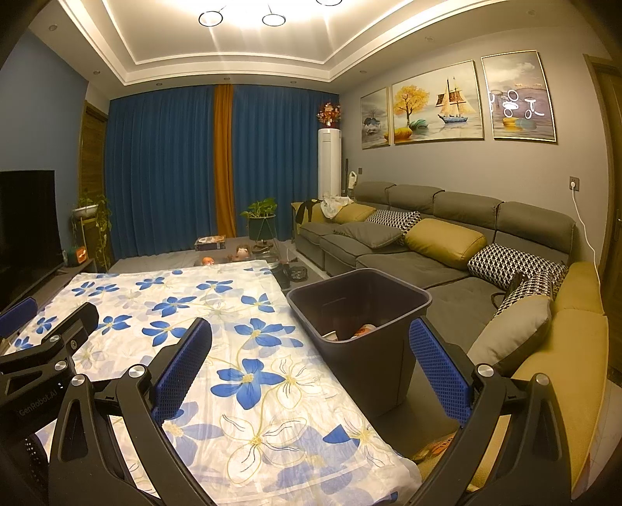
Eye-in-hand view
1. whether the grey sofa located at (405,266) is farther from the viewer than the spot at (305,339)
Yep
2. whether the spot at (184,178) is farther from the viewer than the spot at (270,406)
Yep
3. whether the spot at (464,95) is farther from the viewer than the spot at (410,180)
Nope
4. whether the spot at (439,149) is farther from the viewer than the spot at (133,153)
Nope
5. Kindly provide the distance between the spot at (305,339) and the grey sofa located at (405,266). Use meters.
1.27 meters
